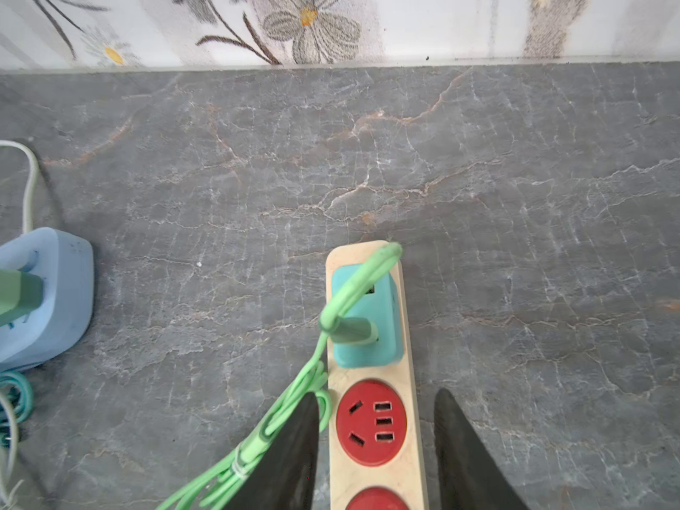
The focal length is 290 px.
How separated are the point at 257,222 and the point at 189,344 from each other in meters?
0.100

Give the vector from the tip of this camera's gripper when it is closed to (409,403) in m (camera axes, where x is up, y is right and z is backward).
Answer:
(-0.018, 0.023, -0.041)

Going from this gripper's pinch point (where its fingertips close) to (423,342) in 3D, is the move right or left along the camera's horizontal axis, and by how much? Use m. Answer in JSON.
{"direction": "right", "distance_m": 0.044}

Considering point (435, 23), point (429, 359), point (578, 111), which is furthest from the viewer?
point (435, 23)

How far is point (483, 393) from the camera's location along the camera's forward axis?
0.163 metres

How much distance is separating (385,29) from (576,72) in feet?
0.549

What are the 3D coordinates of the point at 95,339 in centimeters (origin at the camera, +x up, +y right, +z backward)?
(-6.3, -19.5, -25.7)

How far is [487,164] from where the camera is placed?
205 mm

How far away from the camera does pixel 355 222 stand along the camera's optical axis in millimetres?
222

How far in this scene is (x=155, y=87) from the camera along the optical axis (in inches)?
13.71

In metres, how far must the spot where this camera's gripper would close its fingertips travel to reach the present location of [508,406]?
0.110

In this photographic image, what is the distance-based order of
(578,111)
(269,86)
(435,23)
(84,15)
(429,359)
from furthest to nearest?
(84,15) > (269,86) > (435,23) > (578,111) > (429,359)

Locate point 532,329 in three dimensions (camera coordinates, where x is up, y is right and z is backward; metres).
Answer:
(-0.042, 0.118, -0.164)

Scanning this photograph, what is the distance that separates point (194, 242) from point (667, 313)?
1.099ft

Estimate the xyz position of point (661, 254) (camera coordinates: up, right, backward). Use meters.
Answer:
(0.000, 0.197, -0.155)

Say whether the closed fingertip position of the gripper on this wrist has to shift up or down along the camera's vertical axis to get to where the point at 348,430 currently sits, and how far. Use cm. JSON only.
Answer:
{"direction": "down", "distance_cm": 3.1}

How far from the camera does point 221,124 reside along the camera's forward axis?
300 millimetres

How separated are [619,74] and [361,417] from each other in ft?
0.967

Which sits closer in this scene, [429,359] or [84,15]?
[429,359]

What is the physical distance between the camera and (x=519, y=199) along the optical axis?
0.190 meters

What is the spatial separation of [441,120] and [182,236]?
242 millimetres

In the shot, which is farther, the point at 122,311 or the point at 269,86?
the point at 269,86

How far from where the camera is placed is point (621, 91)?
0.192 metres

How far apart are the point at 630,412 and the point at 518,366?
0.057 m

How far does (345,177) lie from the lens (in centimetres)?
23.8

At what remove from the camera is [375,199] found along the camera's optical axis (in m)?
0.223

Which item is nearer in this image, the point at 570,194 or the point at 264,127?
the point at 570,194
